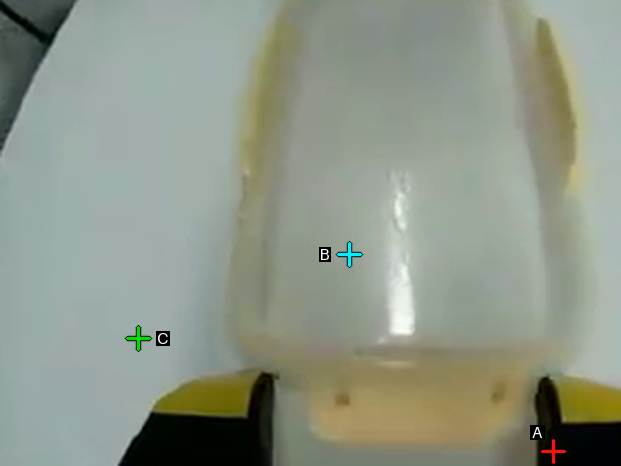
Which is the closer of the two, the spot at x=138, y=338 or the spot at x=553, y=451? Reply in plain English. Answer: From the camera's viewpoint, the closer of the spot at x=138, y=338 and the spot at x=553, y=451 is the spot at x=553, y=451.
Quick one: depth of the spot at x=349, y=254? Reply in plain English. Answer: The image puts the spot at x=349, y=254 at a depth of 14.3 cm.
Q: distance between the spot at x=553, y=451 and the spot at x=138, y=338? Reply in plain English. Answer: Measured point to point, the spot at x=553, y=451 and the spot at x=138, y=338 are 12.1 cm apart.
